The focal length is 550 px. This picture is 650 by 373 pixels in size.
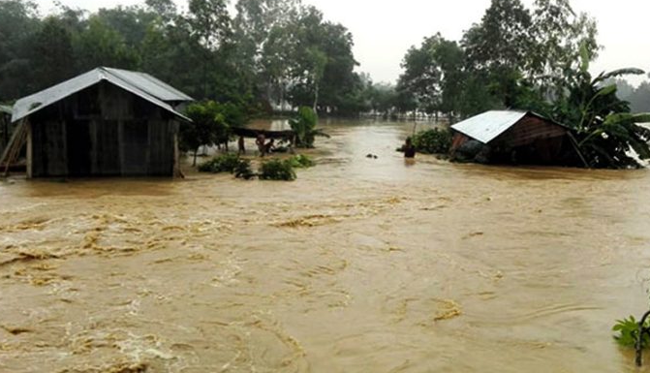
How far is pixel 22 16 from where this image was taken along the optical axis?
42058mm

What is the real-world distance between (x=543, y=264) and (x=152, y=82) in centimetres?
2256

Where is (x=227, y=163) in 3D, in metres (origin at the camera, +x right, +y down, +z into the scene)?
(-3.37, -0.80, 18.95)

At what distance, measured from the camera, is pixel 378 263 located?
8.40 m

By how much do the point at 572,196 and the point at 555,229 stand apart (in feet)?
16.2

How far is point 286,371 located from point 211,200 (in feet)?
29.1

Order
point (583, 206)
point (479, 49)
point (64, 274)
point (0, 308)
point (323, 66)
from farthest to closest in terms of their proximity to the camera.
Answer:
point (323, 66) > point (479, 49) > point (583, 206) > point (64, 274) > point (0, 308)

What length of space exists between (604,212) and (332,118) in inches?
1901

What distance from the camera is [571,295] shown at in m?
7.05

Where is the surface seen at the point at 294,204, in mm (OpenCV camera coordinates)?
(-734, 435, 13008)

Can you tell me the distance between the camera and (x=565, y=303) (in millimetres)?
6773

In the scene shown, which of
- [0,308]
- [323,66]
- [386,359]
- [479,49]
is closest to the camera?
[386,359]

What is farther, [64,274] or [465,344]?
[64,274]

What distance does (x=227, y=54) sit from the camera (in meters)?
43.0

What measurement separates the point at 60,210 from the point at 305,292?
22.9ft

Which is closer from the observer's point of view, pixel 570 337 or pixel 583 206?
pixel 570 337

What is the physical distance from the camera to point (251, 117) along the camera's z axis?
4732 cm

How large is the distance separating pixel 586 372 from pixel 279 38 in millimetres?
50337

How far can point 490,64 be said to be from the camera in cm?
3621

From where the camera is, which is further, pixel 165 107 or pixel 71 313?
pixel 165 107

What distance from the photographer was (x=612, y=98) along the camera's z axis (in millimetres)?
23204

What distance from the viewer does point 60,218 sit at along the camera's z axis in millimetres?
10843

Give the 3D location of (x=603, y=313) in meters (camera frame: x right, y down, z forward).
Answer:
(3.30, 1.50, 6.45)
